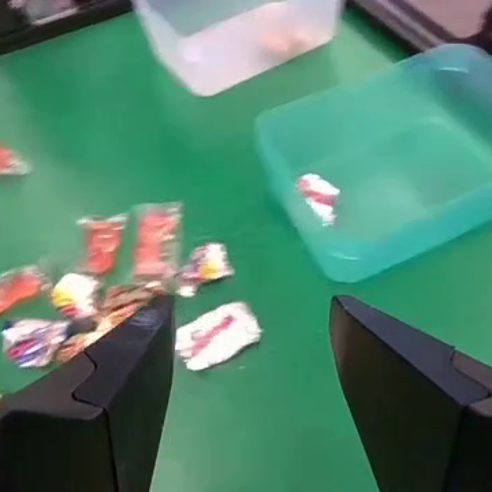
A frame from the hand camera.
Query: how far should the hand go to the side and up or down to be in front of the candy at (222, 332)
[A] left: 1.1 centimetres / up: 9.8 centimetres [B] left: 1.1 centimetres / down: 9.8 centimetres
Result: [B] left: 1.1 centimetres / down: 9.8 centimetres
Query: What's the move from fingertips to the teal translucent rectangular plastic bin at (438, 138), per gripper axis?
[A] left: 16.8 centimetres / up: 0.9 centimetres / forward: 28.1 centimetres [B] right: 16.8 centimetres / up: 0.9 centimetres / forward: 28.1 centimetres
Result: [B] right: 16.8 centimetres / up: 0.9 centimetres / forward: 28.1 centimetres
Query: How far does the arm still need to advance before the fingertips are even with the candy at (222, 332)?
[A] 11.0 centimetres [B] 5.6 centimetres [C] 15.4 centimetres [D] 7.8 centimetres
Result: [C] 15.4 centimetres
